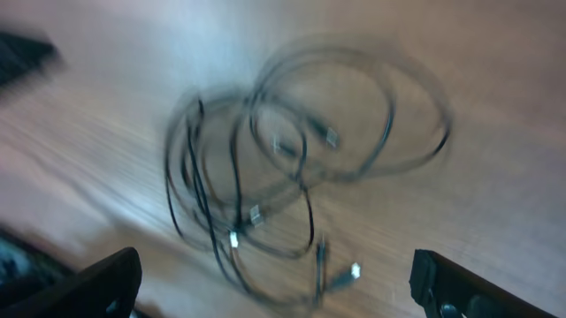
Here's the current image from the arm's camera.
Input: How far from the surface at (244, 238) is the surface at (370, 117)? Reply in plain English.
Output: My estimate is 19.5 centimetres.
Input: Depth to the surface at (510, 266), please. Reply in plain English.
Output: Around 26.8 centimetres.
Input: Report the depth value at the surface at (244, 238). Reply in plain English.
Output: Around 33.3 centimetres.
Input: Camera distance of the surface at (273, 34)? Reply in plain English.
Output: 32.8 centimetres from the camera.
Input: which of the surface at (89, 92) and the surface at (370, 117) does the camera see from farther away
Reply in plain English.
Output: Farther: the surface at (89, 92)
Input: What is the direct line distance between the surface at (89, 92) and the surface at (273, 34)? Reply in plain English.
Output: That's roughly 26.7 centimetres.
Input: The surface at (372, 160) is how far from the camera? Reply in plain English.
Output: Close to 30.0 centimetres.
